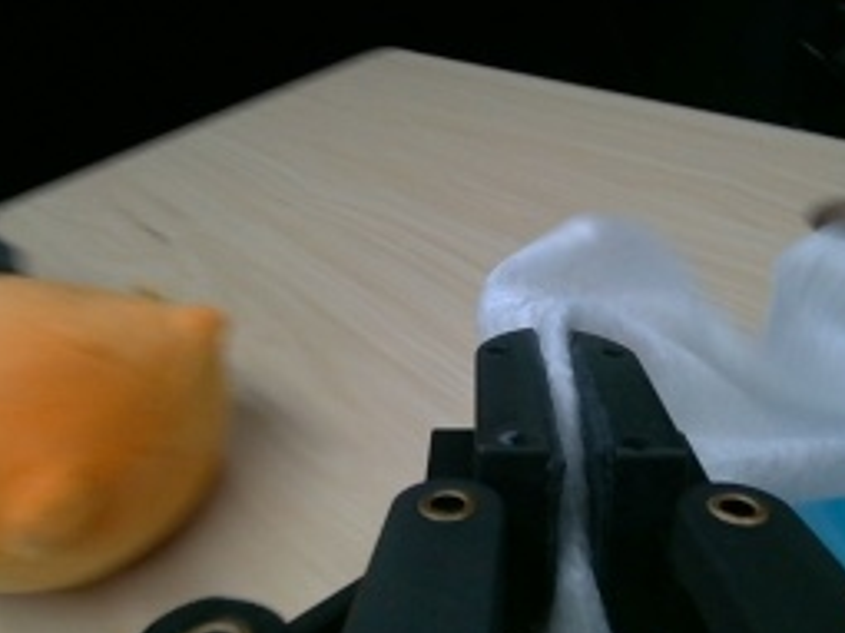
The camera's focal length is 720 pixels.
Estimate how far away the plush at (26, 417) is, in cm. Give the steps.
Physical size ~ 10.5 cm
Endpoints: (0, 590), (48, 282)
Size in pixels = sqrt((48 - 0)**2 + (590 - 282)**2) = 312 px
Depth = focal length * physical size / size in pixels = 720 * 10.5 / 312 = 24.2 cm
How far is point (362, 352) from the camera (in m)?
0.34
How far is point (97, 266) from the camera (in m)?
0.46
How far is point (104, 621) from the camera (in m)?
0.25
